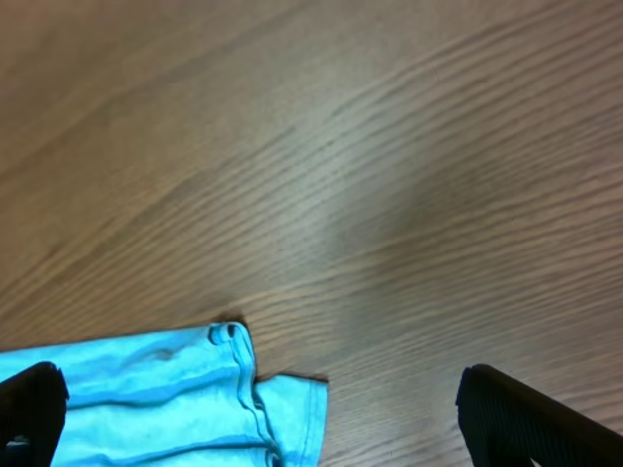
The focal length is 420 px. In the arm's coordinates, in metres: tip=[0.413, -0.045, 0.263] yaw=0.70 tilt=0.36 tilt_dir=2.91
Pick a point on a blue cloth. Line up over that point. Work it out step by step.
Blue cloth: at (170, 407)
Going straight down, the gripper lands at: (334, 230)
Error right in the image ≈ -0.148 m
Error up in the image ≈ -0.175 m
Image right, in the arm's axes = (cos(yaw), sin(yaw)) = (cos(0.70), sin(0.70)) = (0.765, 0.644)
Image up, in the arm's axes = (-sin(yaw), cos(yaw)) = (-0.644, 0.765)
Move = error right × image right + error up × image up = -0.148 × (0.765, 0.644) + (-0.175) × (-0.644, 0.765) = (-0.001, -0.229) m
New position = tip + move = (0.413, -0.045) + (-0.001, -0.229) = (0.412, -0.274) m
Length of the move = √((-0.001)² + (-0.229)²) = 0.229 m
Lined up to begin with (within 0.02 m)? 0.229 ≥ 0.02, so no
